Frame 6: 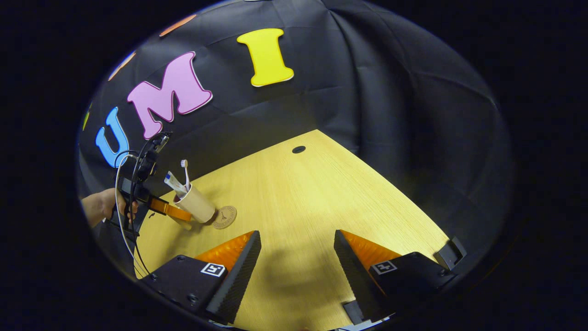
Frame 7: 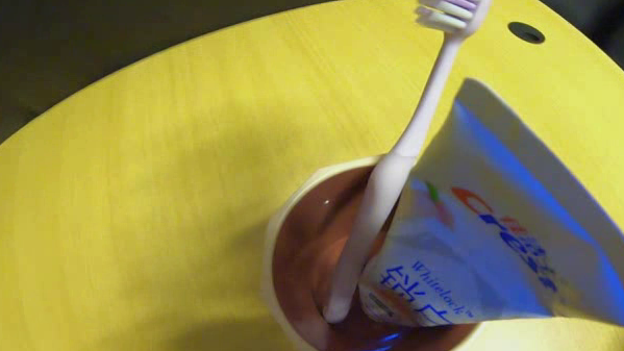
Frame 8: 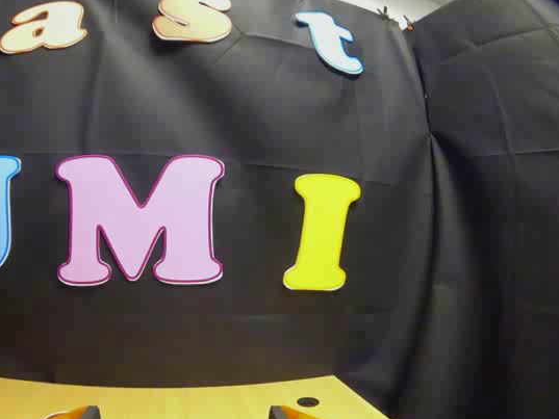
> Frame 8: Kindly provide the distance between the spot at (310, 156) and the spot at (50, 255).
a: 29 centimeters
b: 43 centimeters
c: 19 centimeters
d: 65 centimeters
d
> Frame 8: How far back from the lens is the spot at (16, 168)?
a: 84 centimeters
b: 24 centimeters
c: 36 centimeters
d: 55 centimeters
d
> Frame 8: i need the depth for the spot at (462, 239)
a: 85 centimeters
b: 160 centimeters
a
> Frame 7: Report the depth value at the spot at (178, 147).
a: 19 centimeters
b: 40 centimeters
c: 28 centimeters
c
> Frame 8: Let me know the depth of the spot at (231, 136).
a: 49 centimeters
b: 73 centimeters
b
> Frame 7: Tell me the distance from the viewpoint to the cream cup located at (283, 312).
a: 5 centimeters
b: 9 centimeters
b
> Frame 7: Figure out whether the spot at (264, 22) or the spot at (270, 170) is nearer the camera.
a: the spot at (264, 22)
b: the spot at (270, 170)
b
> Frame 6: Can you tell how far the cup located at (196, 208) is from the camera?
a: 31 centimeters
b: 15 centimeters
a
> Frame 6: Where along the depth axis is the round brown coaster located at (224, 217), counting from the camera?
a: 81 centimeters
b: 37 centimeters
b
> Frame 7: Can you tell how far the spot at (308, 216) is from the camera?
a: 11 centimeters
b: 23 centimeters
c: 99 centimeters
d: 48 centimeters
a
